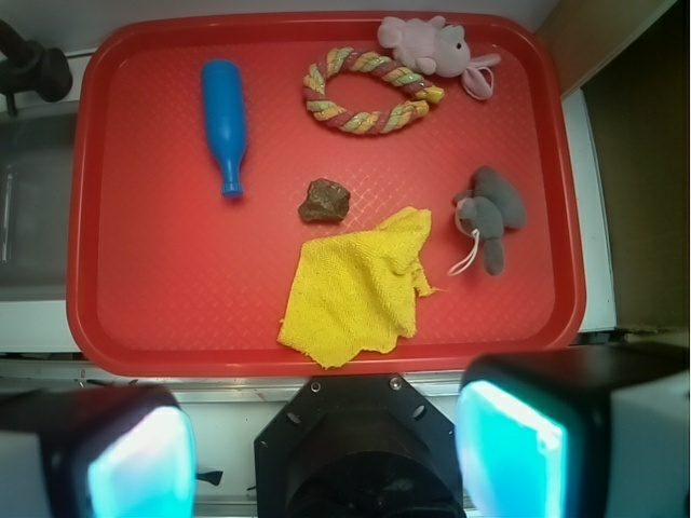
Width across the blue bottle, please. Answer: 0.033 metres
Could you tell me how far apart the gray animal at pixel (490, 215) and the yellow cloth at pixel (361, 286) really are? Answer: 0.112 metres
Let me know the length of the blue bottle. Answer: 0.113 metres
